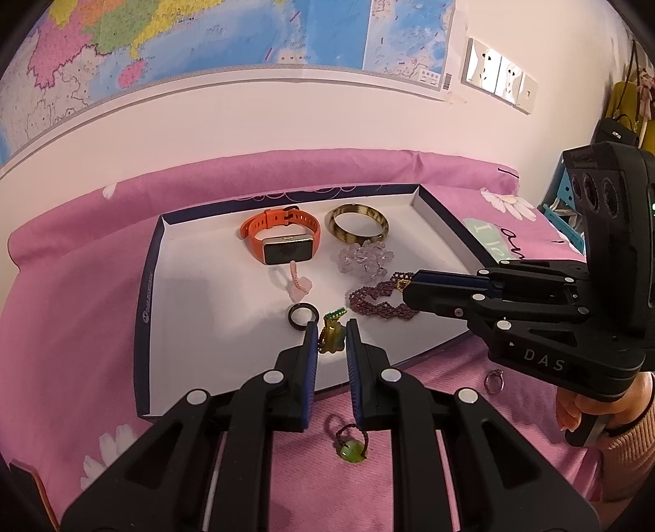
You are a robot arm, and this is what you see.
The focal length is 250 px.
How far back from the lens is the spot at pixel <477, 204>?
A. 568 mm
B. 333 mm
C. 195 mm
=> B.
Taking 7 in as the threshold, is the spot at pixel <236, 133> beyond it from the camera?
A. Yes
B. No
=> A.
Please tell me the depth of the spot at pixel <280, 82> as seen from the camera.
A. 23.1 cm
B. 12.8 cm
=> A.
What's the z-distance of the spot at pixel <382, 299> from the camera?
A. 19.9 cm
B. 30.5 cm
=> A.
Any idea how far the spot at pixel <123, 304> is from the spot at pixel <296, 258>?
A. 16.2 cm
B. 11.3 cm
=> A.
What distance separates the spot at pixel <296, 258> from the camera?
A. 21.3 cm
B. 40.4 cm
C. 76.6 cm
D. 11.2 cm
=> A.
